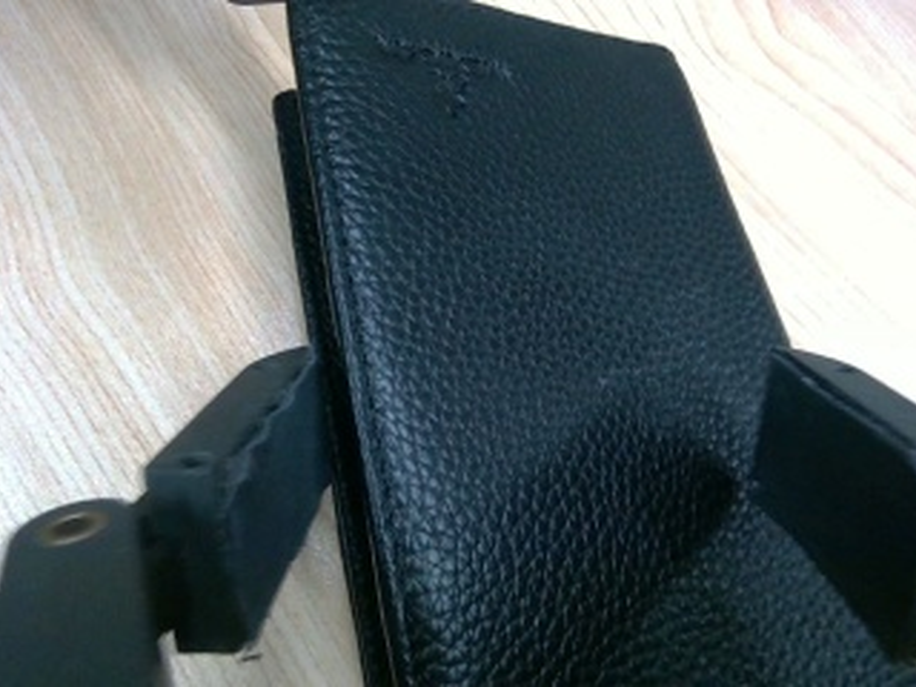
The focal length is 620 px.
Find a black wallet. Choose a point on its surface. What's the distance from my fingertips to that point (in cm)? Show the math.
Where the fingertips would meet: pixel (537, 379), depth ~ 11.2 cm
Black wallet: pixel (545, 330), depth ~ 9.2 cm
Forward = object depth - fingertip depth = 9.2 - 11.2 = -2.0 cm
Right of the fingertips ~ 0.0 cm
Down from the fingertips ~ -0.8 cm
Straight-line distance = sqrt(forward**2 + right**2 + down**2) = sqrt((-2.0)**2 + 0.0**2 + (-0.8)**2) = 2.2 cm
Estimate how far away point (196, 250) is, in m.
0.125
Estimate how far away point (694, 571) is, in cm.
8.5
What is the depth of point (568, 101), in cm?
11.1
